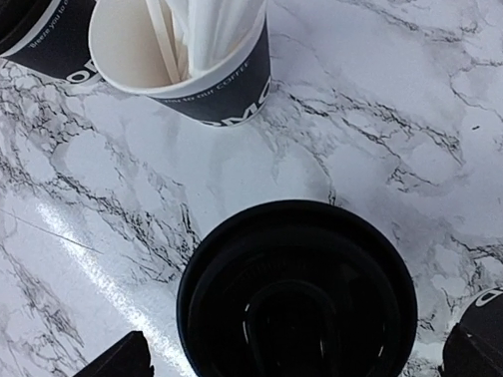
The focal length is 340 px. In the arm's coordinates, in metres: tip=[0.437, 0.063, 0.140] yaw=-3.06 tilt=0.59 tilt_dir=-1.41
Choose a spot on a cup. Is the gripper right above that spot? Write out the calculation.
Cup: pixel (224, 98)
Where the gripper would land: (299, 343)
Offset right in the picture ≈ -0.038 m
Offset up in the picture ≈ 0.103 m
Picture right, in the arm's axes = (cos(yaw), sin(yaw)) = (cos(-3.06), sin(-3.06)) = (-0.997, -0.082)
Picture up, in the arm's axes = (-sin(yaw), cos(yaw)) = (0.082, -0.997)
Move = offset right × picture right + offset up × picture up = -0.038 × (-0.997, -0.082) + 0.103 × (0.082, -0.997) = (0.046, -0.100) m
Goal = tip + move = (0.437, 0.063) + (0.046, -0.100) = (0.483, -0.037) m
Distance to move = √(0.046² + (-0.100)²) = 0.110 m
Lined up (within 0.02 m)? 0.110 ≥ 0.02, so no
